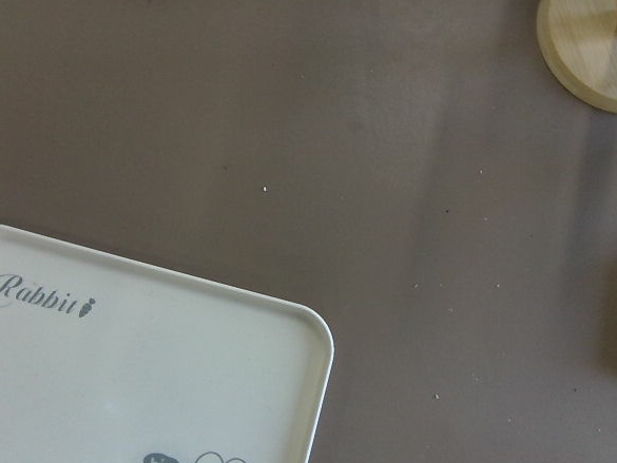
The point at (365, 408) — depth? Around 37 centimetres.
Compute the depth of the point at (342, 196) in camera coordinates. Around 40 centimetres.
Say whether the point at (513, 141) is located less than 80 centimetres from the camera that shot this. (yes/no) Yes.
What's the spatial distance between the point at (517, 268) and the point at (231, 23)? Around 31 centimetres.
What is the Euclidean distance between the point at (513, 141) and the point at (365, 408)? Around 25 centimetres.
